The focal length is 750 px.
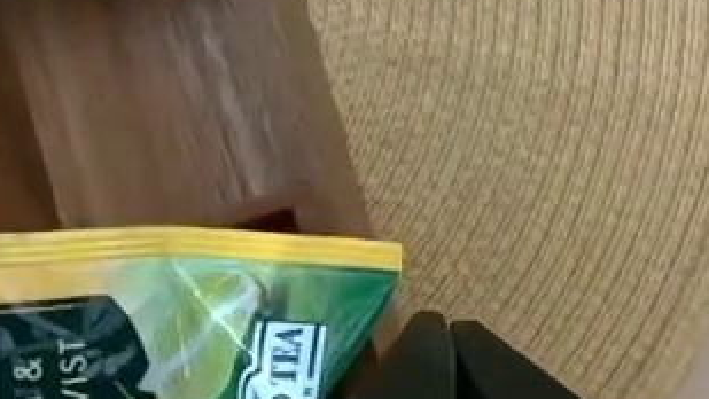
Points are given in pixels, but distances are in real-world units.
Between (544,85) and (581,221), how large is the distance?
0.112 ft

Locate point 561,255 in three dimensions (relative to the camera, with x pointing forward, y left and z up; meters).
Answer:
(0.178, -0.050, -0.014)

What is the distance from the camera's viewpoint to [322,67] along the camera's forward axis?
0.585 feet

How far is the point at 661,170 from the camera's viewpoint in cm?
17.6

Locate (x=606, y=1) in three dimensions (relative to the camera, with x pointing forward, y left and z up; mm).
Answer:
(179, -62, 48)

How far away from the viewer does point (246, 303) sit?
113 mm

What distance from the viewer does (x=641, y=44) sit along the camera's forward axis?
178mm

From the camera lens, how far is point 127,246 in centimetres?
11.5

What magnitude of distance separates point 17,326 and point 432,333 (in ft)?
0.210

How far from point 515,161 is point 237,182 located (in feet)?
0.224

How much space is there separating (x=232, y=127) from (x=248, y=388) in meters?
0.088

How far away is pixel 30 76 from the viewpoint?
0.618 feet

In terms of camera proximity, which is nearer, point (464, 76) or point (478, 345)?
point (478, 345)

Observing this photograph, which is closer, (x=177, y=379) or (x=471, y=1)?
(x=177, y=379)

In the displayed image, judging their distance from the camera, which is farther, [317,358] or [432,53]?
[432,53]

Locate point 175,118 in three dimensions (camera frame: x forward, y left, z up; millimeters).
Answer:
(187, 44, 20)

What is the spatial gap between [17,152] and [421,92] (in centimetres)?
9.6

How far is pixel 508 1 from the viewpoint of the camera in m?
0.183

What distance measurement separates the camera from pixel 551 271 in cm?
17.8

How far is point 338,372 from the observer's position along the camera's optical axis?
4.39 inches

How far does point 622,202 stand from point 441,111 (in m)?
0.049
